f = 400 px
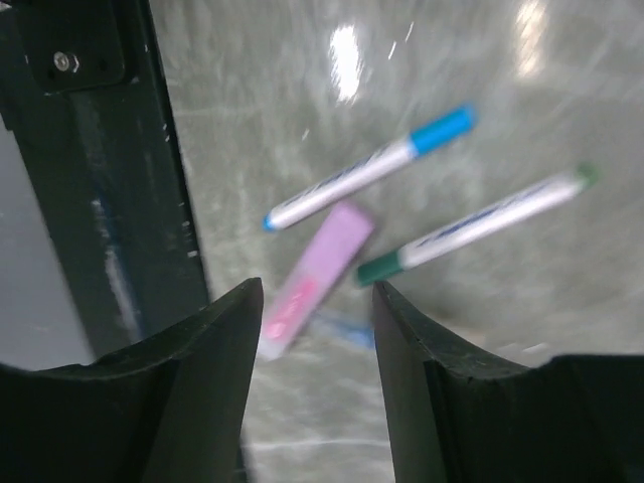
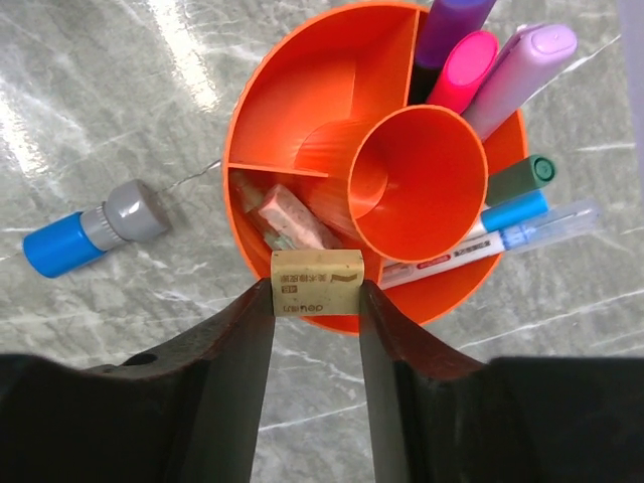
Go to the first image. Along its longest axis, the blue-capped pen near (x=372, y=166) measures 122 millimeters.
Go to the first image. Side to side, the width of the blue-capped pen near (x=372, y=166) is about 13 millimeters.
